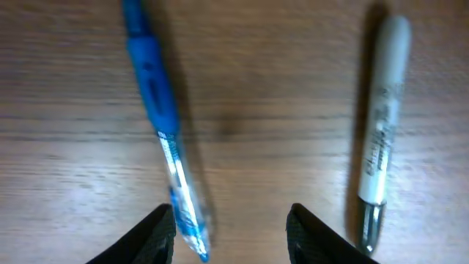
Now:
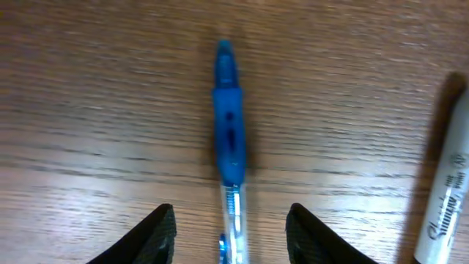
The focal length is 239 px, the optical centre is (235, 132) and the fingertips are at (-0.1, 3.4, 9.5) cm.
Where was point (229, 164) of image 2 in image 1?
[156, 114]
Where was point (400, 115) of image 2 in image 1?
[325, 53]
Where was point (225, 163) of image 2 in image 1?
[152, 113]
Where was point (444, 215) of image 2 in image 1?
[379, 151]
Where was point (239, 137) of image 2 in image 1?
[162, 86]
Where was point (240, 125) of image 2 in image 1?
[161, 74]
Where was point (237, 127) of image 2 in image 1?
[157, 78]
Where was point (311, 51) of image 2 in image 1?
out of view
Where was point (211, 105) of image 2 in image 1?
[129, 58]
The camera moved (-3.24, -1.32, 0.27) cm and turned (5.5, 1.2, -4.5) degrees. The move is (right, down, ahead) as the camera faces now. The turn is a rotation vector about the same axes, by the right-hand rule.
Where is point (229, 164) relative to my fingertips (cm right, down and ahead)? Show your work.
Match in image 1: (156, 114)
Lens distortion: small
Corrected for the turn = (156, 114) rotated by (-5.5, -1.2, 4.5) degrees = (151, 131)
Shift in x = 151 − 229 = -78 px
Pixels from centre = 151 − 235 = -84 px
Depth = (focal length × move right − pixels from centre × move ahead) / shift = (239 × (-3.24) − (-84) × 0.27) / (-78) = (-774.36 − (-22.68)) / (-78) = -751.68 / (-78) = 9.6 cm
Right of the camera = (x − centre x) × depth / focal length = (229 − 235) × 9.6 / 239 = -0.2 cm
Down from the camera = (y − centre y) × depth / focal length = (164 − 132) × 9.6 / 239 = 1.3 cm
Offset = (right, down, depth) − fingertips = (-0.2, 1.3, 9.6) − (-0.1, 3.4, 9.5) = (-0.1, -2.1, 0.1) cm
Between the fingers? no
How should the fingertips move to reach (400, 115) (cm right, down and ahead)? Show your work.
Match in image 1: (325, 53)
Lens distortion: small
Corrected for the turn = (325, 53) rotated by (-5.5, -1.2, 4.5) degrees = (322, 85)
Shift in x = 322 − 400 = -78 px
Pixels from centre = 322 − 235 = 87 px
Depth = (focal length × move right − pixels from centre × move ahead) / shift = (239 × (-3.24) − 87 × 0.27) / (-78) = (-774.36 − 23.49) / (-78) = -797.85 / (-78) = 10.2 cm
Right of the camera = (x − centre x) × depth / focal length = (400 − 235) × 10.2 / 239 = 7.0 cm
Down from the camera = (y − centre y) × depth / focal length = (115 − 132) × 10.2 / 239 = -0.7 cm
Offset = (right, down, depth) − fingertips = (7.0, -0.7, 10.2) − (-0.1, 3.4, 9.5) = (7.1, -4.1, 0.7) cm
Between the fingers? no
